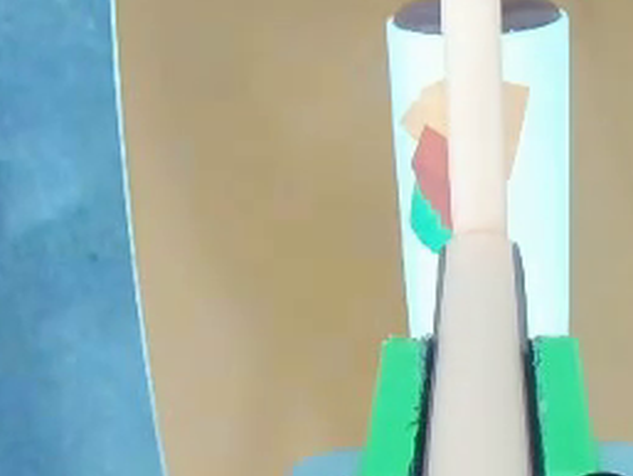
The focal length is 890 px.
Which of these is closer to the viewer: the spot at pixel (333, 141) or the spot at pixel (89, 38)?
the spot at pixel (333, 141)

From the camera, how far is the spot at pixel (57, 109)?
about 1.35 m

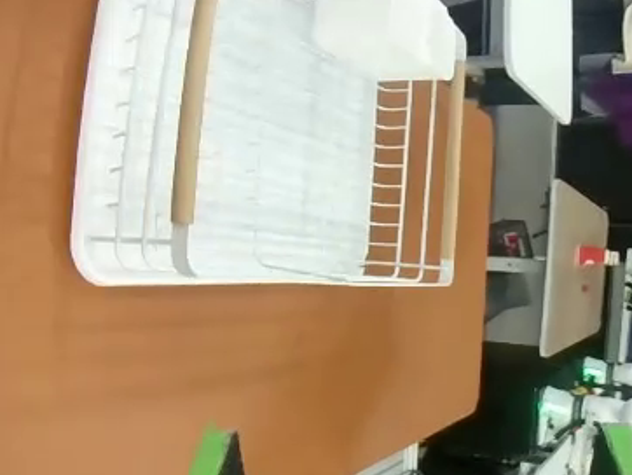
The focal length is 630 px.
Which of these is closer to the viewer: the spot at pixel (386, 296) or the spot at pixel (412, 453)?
the spot at pixel (386, 296)

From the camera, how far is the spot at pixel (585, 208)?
about 2.31 m

